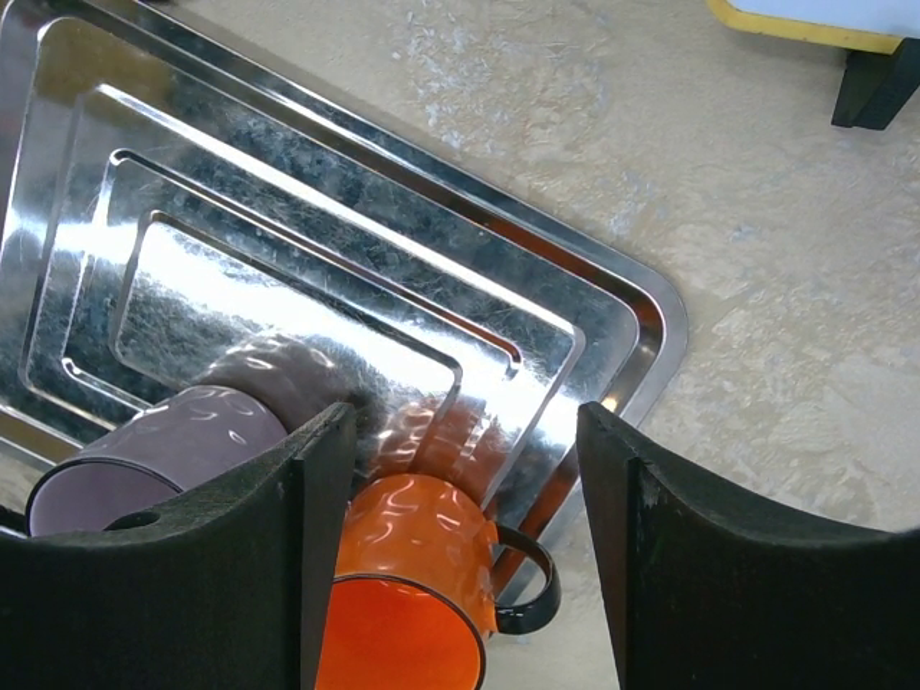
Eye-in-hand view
For a robot that picked up the greyish-purple cup at (203, 431), which way would it carry it to reach the orange-red cup at (413, 611), left or right in the frame?
1) left
2) right
2)
On the screen, to get to the orange-red cup at (413, 611), which vertical direction does the greyish-purple cup at (203, 431) need to take?
1) down
2) up
1)
